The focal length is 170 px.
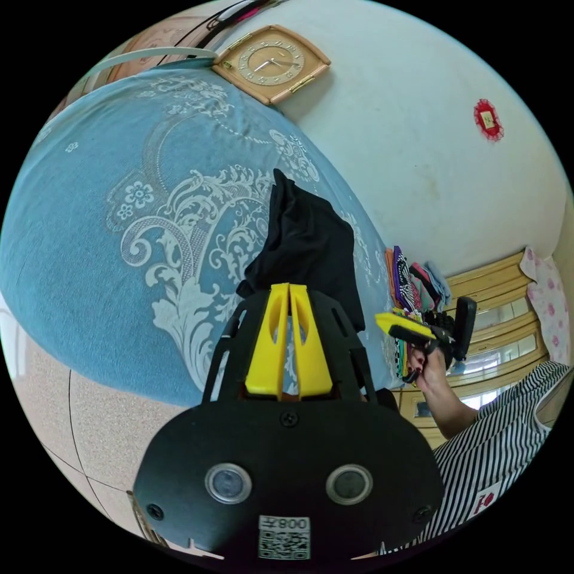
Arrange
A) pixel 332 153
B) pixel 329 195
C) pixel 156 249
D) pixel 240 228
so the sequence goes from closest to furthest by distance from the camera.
pixel 156 249
pixel 240 228
pixel 329 195
pixel 332 153

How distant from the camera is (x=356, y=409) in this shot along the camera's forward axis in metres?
0.049

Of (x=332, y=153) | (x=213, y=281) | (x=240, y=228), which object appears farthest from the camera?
(x=332, y=153)

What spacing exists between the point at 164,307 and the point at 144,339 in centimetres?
5.2

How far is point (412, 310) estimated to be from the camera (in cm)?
124.5

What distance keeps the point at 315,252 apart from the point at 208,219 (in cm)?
29.7

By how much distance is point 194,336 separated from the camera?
21.0 centimetres

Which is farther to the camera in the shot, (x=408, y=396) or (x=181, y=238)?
(x=408, y=396)

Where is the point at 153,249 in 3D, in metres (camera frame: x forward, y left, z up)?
(0.192, 0.196, 0.062)

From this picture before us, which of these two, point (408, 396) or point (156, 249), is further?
point (408, 396)

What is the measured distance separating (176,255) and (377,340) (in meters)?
0.851

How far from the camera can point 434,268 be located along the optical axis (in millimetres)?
1629

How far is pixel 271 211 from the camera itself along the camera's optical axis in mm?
394

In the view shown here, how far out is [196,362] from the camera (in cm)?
20.1

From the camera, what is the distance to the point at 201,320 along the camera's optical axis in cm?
22.4

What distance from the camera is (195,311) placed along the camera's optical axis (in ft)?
0.726

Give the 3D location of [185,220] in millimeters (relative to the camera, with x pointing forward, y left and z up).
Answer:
(237, 174, 119)

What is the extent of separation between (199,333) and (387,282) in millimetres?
1366

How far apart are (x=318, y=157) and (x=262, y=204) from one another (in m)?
0.781

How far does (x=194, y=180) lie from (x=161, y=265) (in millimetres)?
191

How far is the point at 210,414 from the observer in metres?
0.046

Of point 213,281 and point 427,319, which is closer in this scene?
point 213,281

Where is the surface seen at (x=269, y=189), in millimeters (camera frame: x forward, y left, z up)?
(423, 57, 291)
